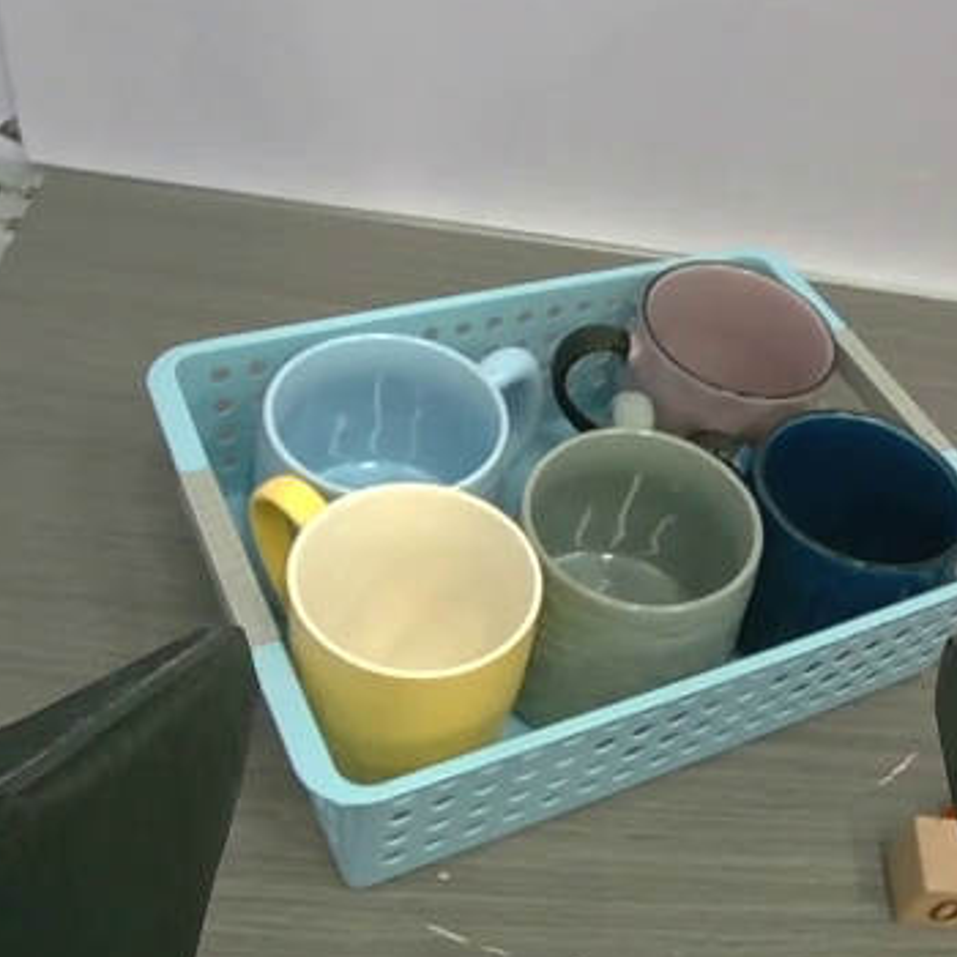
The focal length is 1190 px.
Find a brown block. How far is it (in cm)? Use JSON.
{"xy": [931, 881], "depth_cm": 42.2}
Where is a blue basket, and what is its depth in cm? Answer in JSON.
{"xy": [406, 821], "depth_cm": 37.0}
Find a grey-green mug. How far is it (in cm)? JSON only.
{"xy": [641, 512], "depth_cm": 48.9}
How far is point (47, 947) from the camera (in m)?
0.097
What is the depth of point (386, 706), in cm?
36.1
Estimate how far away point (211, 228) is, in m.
0.637
